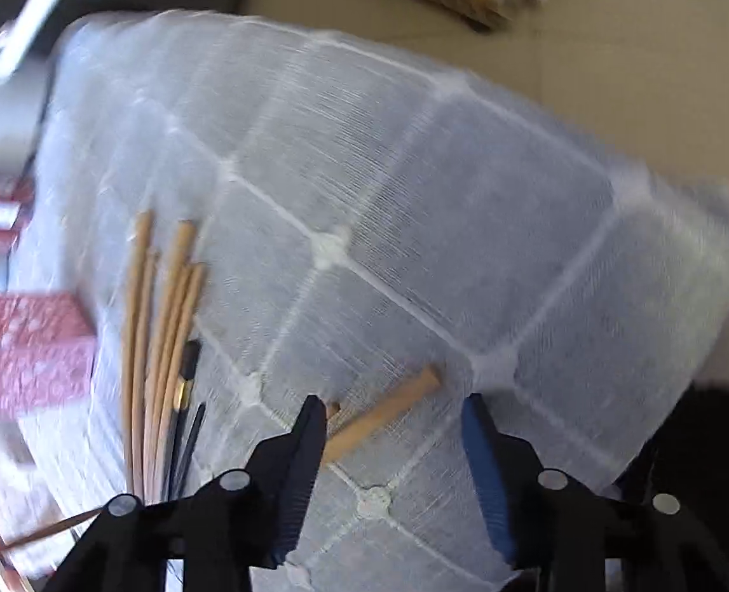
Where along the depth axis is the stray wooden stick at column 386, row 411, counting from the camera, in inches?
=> 5 inches
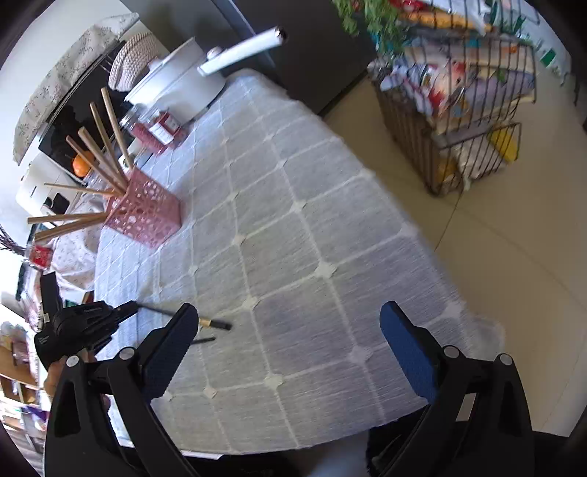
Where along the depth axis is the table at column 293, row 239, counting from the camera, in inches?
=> 8 inches
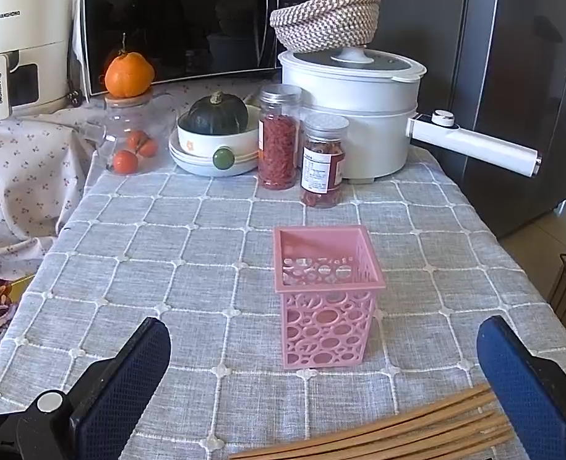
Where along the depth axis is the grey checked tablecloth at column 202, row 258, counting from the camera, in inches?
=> 17 inches
